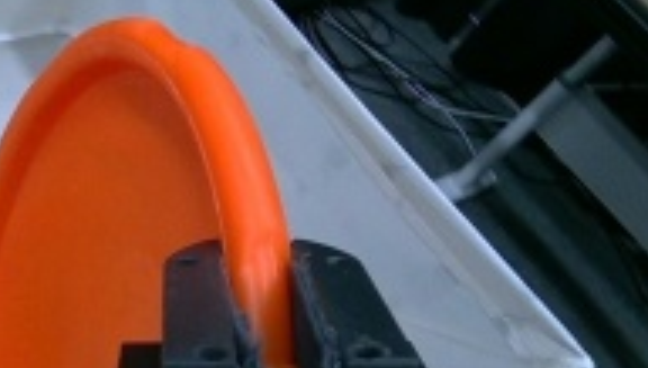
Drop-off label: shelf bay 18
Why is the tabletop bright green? It isn't green; it's whitish-grey.
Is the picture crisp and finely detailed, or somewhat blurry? Somewhat blurry
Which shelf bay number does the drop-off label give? The label gives shelf bay 18.
Roughly how far is the surface at [133, 187] from the orange plate near [92, 285] in the actual scene? Use cm. From the surface at [133, 187] to the orange plate near [92, 285] it is 3.3 centimetres.
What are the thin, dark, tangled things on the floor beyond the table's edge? They are cables.
